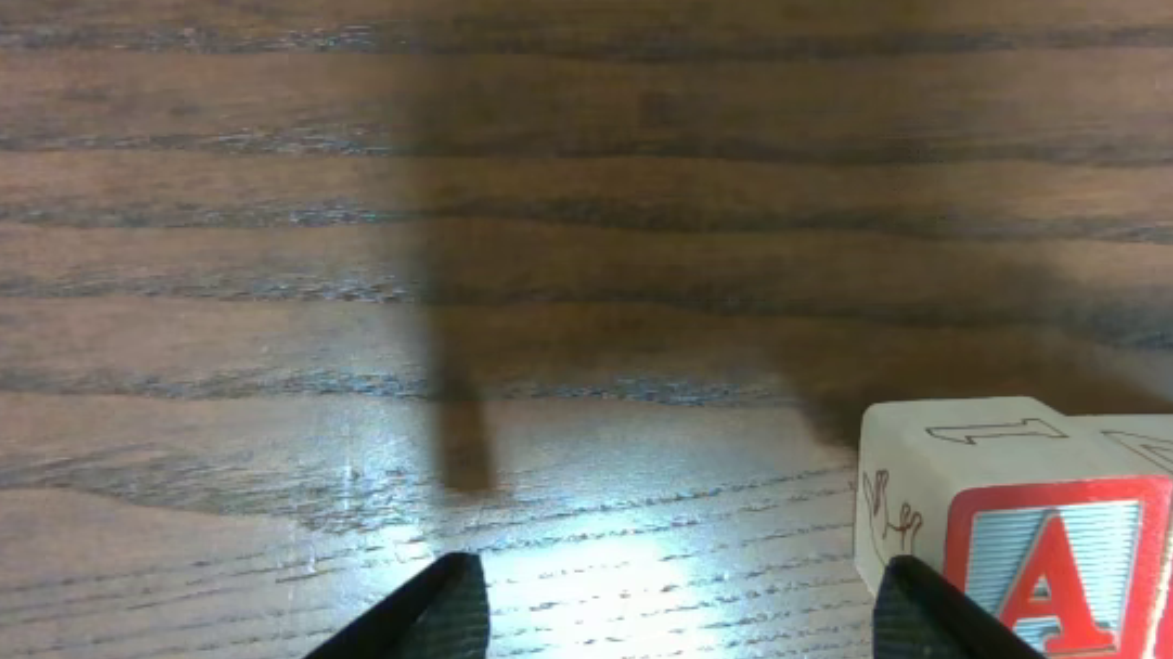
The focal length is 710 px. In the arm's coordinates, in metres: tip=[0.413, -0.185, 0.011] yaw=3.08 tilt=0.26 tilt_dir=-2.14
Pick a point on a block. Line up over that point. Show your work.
Block: pixel (1050, 582)
Where the gripper would land: (654, 524)
Offset right in the image ~ 0.046 m
Offset up in the image ~ 0.007 m (measured in the arm's xy plane; from this camera angle, the point appears below the landing spot)
Image right, in the arm's axes = (cos(yaw), sin(yaw)) = (cos(3.08), sin(3.08)) = (-0.998, 0.062)
Image up, in the arm's axes = (-sin(yaw), cos(yaw)) = (-0.062, -0.998)
Move = offset right * image right + offset up * image up = 0.046 * (-0.998, 0.062) + 0.007 * (-0.062, -0.998) = (-0.046, -0.004) m
New position = tip + move = (0.413, -0.185) + (-0.046, -0.004) = (0.367, -0.189) m
Length of the move = sqrt((-0.046)**2 + (-0.004)**2) = 0.046 m
Already lined up (within 0.02 m)? 0.046 >= 0.02, so no
